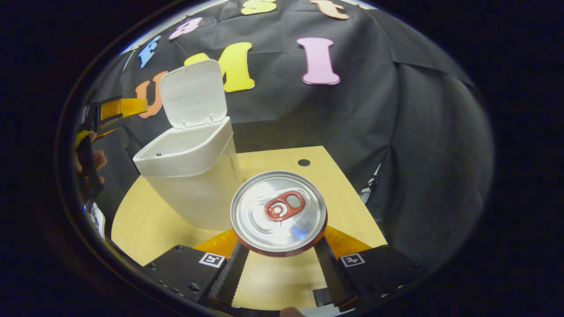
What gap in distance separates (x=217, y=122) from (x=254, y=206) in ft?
1.017

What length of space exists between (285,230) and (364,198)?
123.0 centimetres

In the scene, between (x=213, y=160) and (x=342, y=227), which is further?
(x=342, y=227)

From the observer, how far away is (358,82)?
1.544 feet

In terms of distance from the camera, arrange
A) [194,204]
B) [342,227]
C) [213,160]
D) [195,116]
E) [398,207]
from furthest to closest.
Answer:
[398,207], [342,227], [195,116], [194,204], [213,160]

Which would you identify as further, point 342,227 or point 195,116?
point 342,227

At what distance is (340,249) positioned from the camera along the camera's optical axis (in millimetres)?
77

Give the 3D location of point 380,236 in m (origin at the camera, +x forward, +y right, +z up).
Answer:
(0.275, 0.280, -0.237)

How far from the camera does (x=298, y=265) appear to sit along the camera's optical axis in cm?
24.9

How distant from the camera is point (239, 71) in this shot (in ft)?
1.532

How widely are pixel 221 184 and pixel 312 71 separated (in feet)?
1.897

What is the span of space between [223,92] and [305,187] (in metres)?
0.315

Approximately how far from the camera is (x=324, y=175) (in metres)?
0.530

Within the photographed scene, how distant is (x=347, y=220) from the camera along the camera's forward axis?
1.142 ft

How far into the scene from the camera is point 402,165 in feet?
1.731

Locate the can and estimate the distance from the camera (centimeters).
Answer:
[278, 213], 9.1 centimeters

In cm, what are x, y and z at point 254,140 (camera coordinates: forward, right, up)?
(67.3, -13.8, 12.7)

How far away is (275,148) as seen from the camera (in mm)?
720
